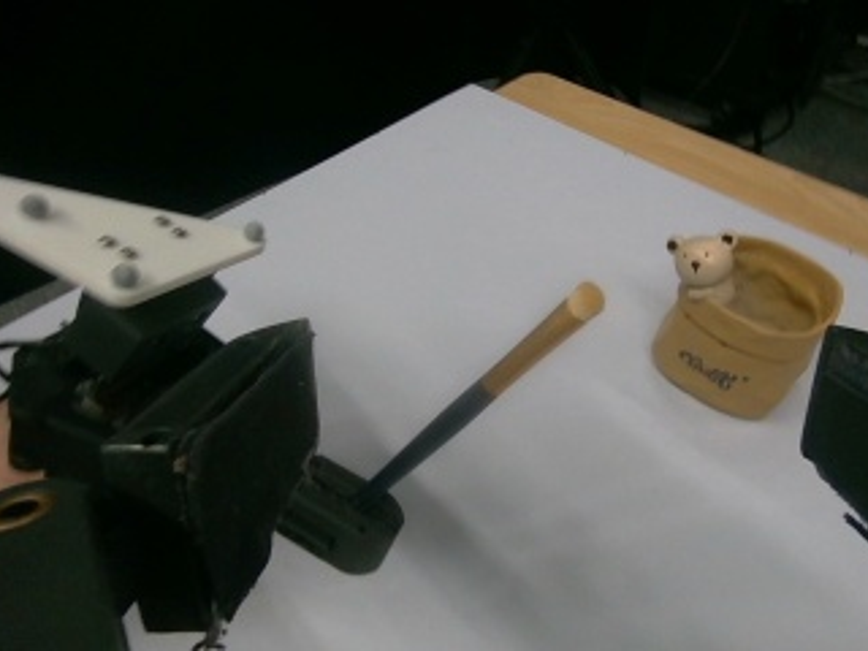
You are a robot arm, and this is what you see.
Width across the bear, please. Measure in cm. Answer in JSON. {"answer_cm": 3}
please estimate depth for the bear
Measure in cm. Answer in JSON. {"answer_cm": 28}
